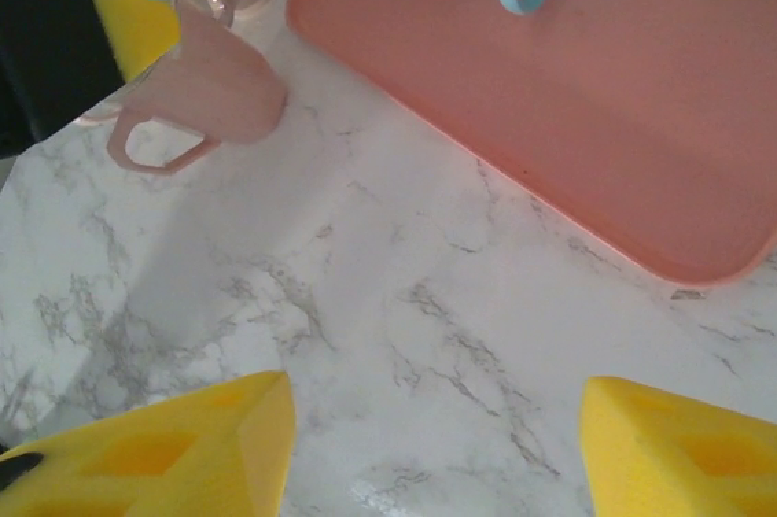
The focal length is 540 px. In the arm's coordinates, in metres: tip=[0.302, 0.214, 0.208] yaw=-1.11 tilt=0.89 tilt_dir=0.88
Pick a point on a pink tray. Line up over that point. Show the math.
Pink tray: pixel (676, 102)
Where the gripper would land: (622, 396)
Error right in the picture: about 0.044 m
Error up in the picture: about 0.143 m
Picture right, in the arm's axes = (cos(yaw), sin(yaw)) = (cos(-1.11), sin(-1.11)) = (0.445, -0.896)
Picture up, in the arm's axes = (-sin(yaw), cos(yaw)) = (0.896, 0.445)
Move = error right * picture right + error up * picture up = 0.044 * (0.445, -0.896) + 0.143 * (0.896, 0.445) = (0.148, 0.024) m
Goal = tip + move = (0.302, 0.214) + (0.148, 0.024) = (0.450, 0.238) m
Length of the move = sqrt(0.148^2 + 0.024^2) = 0.150 m
Lined up before the move (within 0.02 m)? 0.150 >= 0.02, so no
